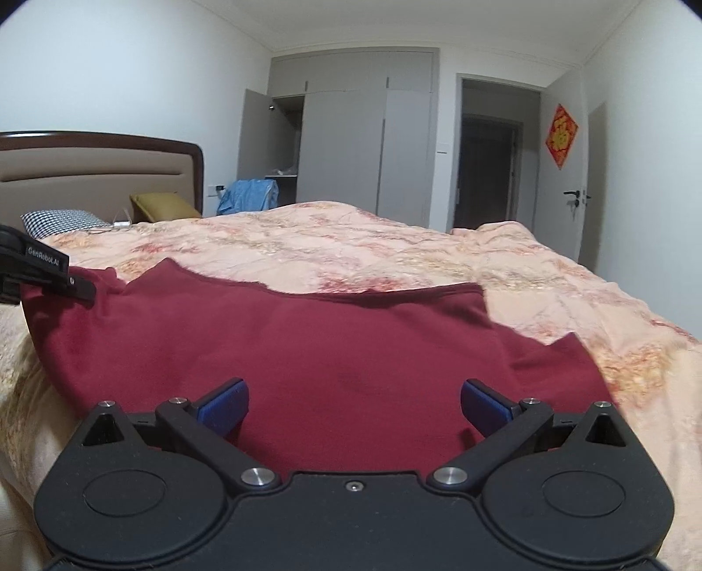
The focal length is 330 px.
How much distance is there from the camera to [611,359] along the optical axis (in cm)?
26.2

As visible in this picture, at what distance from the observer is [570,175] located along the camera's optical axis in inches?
74.17

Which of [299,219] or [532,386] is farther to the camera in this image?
[299,219]

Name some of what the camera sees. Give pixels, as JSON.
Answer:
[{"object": "peach floral bedspread", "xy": [395, 246]}, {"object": "garment", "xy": [307, 352]}]

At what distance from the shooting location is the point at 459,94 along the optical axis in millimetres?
2424

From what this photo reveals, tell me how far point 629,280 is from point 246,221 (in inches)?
90.38

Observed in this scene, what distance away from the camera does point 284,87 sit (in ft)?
9.116

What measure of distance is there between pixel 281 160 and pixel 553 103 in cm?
280.8

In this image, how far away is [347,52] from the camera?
99.69 inches

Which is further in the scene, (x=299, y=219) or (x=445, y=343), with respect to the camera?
(x=299, y=219)

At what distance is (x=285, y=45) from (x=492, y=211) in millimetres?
3246

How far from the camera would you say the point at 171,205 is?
1.641m

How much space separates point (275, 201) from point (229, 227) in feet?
5.937

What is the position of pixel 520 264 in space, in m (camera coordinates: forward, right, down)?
(0.674, 0.368, -0.087)

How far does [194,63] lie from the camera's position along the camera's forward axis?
184.8cm

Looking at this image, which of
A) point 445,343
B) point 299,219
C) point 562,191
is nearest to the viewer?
point 445,343

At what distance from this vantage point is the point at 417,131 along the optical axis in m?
2.616

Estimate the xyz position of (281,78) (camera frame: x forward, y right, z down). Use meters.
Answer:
(2.759, -0.780, -2.322)
